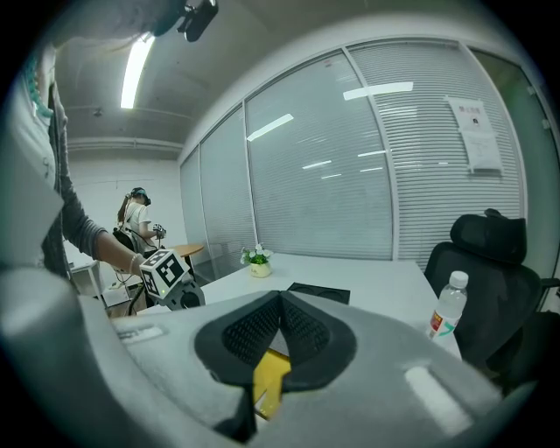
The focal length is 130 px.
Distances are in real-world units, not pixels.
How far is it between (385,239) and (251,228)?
115.7cm

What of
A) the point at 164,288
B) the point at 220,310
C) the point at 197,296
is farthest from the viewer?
the point at 197,296

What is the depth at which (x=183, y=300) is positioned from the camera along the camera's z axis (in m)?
0.25

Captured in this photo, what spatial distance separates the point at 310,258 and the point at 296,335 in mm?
894

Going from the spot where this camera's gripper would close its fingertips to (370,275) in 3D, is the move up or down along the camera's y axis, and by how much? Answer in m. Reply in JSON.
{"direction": "down", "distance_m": 0.189}

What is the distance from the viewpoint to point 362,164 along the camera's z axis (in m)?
0.71

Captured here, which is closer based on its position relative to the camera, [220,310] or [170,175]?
[220,310]

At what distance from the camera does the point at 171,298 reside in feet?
0.73

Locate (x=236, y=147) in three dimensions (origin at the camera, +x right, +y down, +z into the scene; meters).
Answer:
(-0.491, -0.904, 1.348)

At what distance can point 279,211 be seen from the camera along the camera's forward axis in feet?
3.68

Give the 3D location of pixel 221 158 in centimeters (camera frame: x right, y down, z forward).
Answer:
(-75.1, -87.8, 153.3)

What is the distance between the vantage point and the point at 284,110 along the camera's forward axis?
0.95 metres

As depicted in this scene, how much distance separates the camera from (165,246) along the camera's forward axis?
7.891ft

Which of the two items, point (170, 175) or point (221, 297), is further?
point (170, 175)

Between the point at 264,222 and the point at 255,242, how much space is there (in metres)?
0.27

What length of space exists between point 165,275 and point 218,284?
0.53 m

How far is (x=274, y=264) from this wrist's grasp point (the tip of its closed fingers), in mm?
832

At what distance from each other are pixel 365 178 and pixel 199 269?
313.9cm

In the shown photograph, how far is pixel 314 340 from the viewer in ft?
0.19

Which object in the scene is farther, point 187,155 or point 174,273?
point 187,155

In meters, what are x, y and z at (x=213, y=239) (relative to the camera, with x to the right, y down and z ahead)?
(-0.998, 0.199, 1.889)

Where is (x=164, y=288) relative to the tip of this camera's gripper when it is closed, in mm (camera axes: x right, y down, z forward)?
(-215, 67, 86)

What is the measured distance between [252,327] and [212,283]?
766mm

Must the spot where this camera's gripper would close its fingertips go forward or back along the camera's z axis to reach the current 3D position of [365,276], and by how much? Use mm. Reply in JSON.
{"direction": "forward", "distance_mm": 457}

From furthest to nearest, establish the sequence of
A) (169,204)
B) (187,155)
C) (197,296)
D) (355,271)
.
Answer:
(169,204) > (187,155) > (355,271) > (197,296)

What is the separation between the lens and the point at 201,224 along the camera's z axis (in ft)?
6.85

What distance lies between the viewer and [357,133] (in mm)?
685
